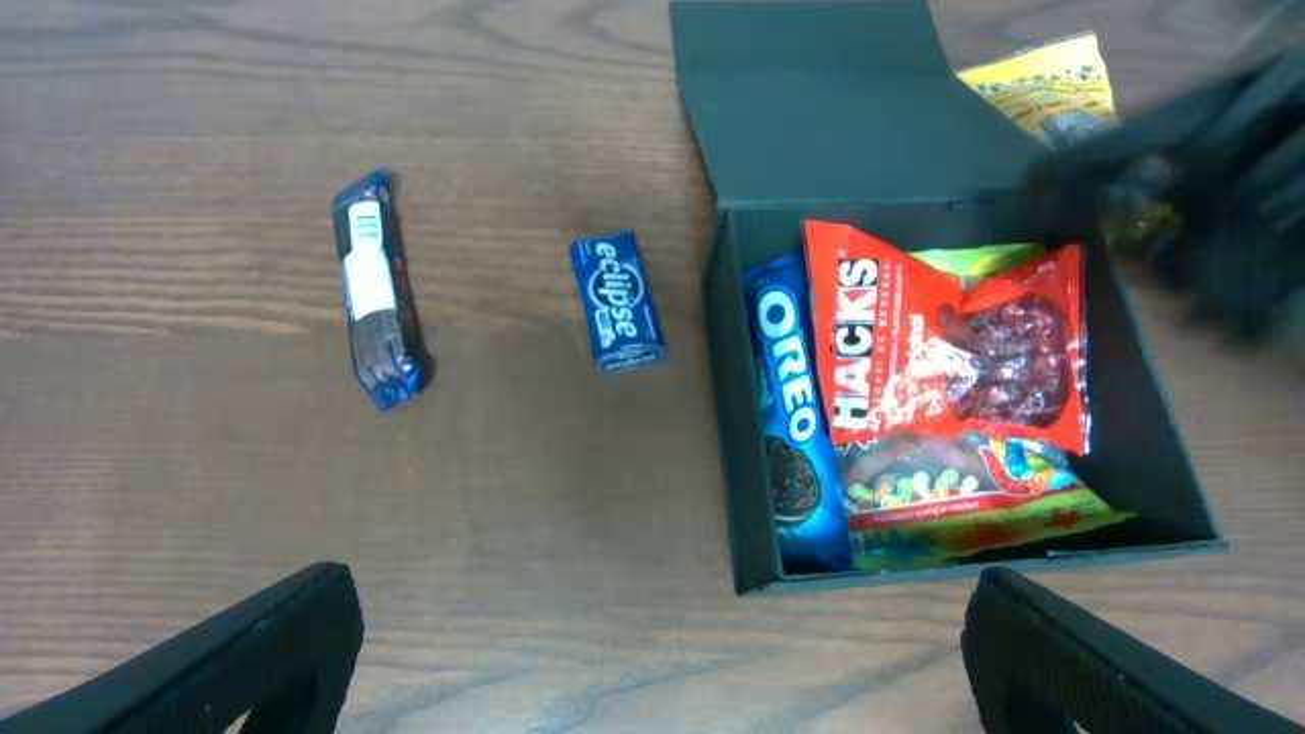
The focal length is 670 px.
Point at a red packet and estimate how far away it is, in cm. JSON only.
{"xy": [949, 359], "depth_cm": 33.5}
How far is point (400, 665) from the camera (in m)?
0.316
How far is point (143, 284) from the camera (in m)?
0.384
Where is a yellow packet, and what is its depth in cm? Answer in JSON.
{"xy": [1045, 84], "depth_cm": 45.0}
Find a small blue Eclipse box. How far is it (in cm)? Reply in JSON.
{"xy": [627, 343], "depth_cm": 35.9}
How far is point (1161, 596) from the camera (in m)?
0.346
